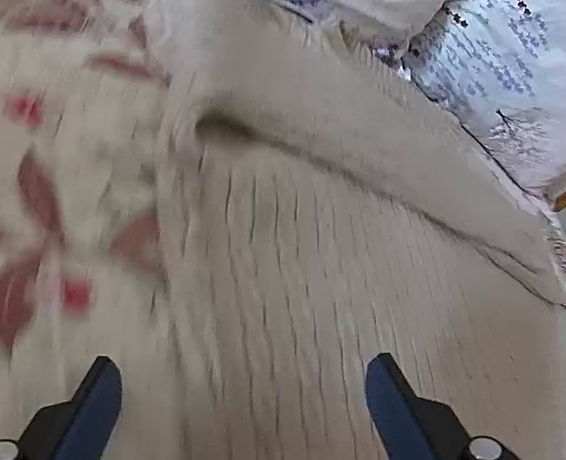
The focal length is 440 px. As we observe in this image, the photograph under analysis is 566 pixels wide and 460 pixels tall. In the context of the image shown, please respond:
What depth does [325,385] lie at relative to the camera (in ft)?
0.529

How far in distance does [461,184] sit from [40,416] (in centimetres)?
39.1

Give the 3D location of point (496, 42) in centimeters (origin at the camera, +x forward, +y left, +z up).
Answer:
(44.0, -25.1, 21.8)

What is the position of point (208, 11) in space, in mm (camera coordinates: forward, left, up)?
(248, 44, 135)

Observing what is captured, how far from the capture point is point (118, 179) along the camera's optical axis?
6.12 inches

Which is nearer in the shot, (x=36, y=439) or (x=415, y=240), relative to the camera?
(x=36, y=439)

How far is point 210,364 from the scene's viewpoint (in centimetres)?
13.4

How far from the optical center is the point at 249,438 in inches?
4.99

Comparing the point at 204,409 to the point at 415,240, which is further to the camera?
the point at 415,240

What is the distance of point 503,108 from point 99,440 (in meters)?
0.567

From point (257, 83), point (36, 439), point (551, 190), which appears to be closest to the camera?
point (36, 439)

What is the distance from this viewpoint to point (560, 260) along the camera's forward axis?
621mm

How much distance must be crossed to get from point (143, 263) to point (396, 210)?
175 millimetres

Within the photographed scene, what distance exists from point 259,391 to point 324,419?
0.105 feet

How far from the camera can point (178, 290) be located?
146 millimetres

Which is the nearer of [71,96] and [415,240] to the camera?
[71,96]

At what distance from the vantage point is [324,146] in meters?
0.246

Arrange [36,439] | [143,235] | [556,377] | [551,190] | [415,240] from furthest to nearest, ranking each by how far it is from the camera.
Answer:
1. [551,190]
2. [556,377]
3. [415,240]
4. [143,235]
5. [36,439]

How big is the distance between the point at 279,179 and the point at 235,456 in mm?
124

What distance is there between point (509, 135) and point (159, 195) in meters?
0.533

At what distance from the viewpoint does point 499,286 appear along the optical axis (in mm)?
344

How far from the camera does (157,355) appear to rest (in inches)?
5.12

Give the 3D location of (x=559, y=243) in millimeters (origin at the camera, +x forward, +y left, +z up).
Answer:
(687, -502, -17)
